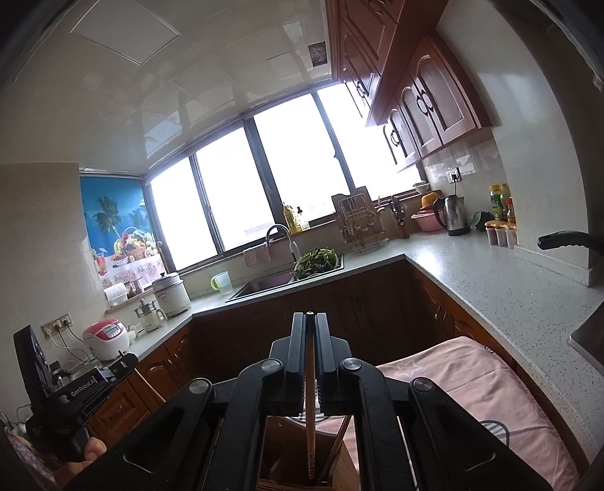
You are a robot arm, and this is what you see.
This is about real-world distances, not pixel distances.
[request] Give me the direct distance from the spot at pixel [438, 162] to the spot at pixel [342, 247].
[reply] 980mm
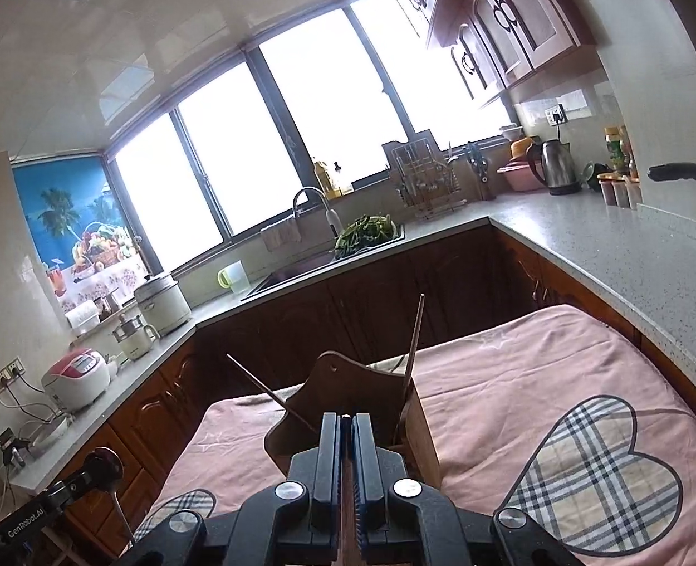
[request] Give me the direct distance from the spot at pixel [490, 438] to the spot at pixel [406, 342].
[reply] 1102mm
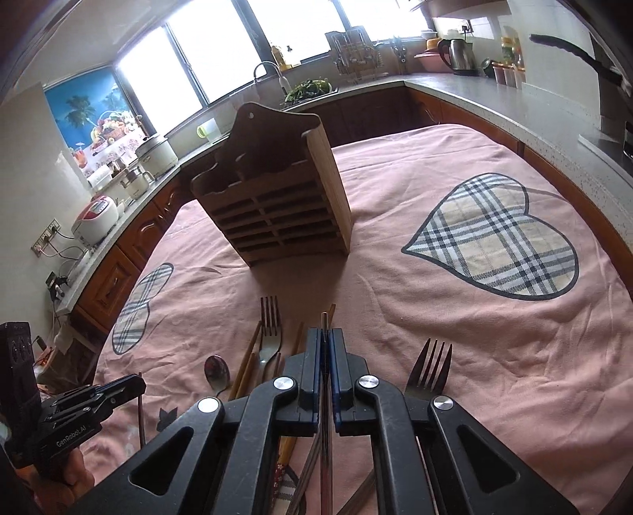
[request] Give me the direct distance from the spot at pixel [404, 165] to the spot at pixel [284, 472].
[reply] 420mm
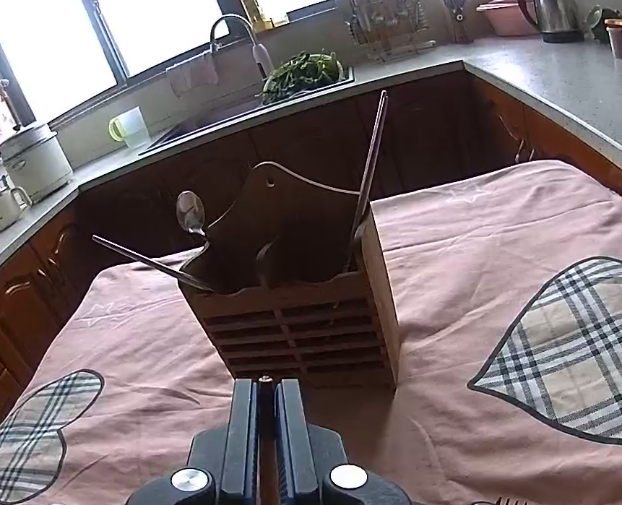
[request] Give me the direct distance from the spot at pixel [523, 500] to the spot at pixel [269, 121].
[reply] 1280mm
